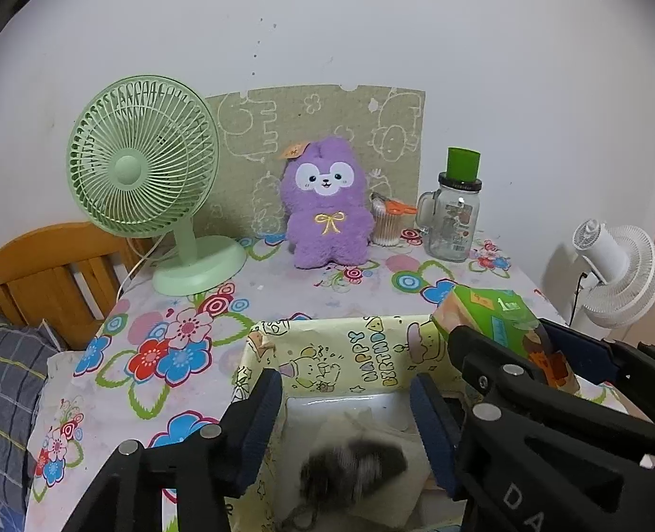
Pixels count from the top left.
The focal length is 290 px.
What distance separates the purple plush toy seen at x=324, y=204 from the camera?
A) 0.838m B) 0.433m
B
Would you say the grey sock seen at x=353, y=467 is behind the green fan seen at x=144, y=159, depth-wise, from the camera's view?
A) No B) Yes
A
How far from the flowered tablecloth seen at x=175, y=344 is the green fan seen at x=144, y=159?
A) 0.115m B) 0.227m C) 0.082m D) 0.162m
B
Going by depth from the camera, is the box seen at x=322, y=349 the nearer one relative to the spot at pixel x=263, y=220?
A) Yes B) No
A
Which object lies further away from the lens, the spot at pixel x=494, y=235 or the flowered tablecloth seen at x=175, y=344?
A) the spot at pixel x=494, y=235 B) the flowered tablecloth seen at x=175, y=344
A
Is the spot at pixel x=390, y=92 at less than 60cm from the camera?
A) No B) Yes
B
